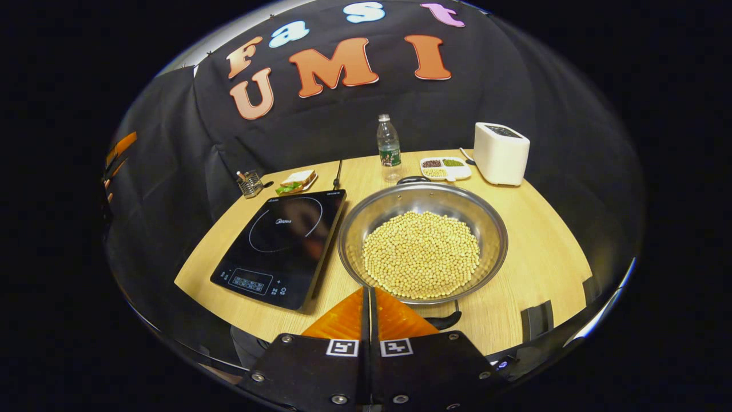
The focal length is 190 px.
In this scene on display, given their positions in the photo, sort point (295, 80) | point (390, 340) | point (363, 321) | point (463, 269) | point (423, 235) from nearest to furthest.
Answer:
point (390, 340)
point (363, 321)
point (463, 269)
point (423, 235)
point (295, 80)

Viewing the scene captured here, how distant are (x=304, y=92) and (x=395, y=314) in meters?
0.883

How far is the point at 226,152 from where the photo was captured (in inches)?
29.11

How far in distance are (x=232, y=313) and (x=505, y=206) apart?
652 millimetres

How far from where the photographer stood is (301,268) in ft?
0.854

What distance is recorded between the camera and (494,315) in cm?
16.9

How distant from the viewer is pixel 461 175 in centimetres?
47.9

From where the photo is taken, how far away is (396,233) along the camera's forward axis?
0.326m

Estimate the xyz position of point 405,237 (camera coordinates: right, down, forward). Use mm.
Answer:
(69, 54, 315)

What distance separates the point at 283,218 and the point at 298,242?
11.0 cm

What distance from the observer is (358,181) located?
0.595 meters

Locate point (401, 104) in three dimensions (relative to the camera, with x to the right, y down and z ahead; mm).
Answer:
(146, -507, 647)

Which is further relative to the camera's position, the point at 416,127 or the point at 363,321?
the point at 416,127

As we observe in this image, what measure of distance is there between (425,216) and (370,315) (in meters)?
0.276

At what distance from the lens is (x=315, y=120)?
2.362 ft

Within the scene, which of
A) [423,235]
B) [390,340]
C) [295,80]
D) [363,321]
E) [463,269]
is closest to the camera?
[390,340]

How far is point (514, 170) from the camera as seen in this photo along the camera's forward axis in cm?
36.2

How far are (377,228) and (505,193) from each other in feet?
1.207

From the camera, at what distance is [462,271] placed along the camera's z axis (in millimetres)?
235

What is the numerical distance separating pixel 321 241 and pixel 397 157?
1.109ft

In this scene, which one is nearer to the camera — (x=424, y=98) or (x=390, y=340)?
(x=390, y=340)

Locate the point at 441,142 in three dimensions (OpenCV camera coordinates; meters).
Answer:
(0.342, -0.347, 0.733)

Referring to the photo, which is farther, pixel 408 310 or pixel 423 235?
pixel 423 235
